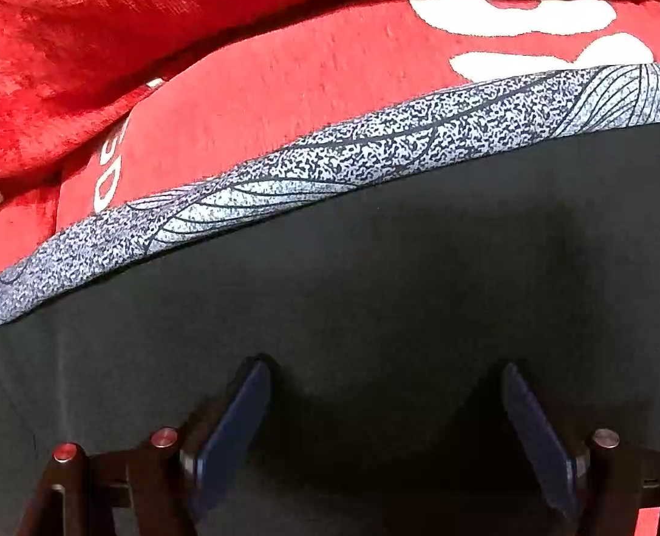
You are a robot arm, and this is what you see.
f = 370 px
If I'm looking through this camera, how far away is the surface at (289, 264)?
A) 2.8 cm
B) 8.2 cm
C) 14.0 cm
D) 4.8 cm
C) 14.0 cm
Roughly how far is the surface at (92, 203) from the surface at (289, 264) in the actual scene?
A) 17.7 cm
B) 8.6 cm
A) 17.7 cm
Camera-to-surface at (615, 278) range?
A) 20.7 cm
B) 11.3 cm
B) 11.3 cm
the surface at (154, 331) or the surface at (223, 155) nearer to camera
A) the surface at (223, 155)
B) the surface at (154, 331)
B) the surface at (154, 331)
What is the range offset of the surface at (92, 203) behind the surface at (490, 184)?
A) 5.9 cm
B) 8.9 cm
B) 8.9 cm
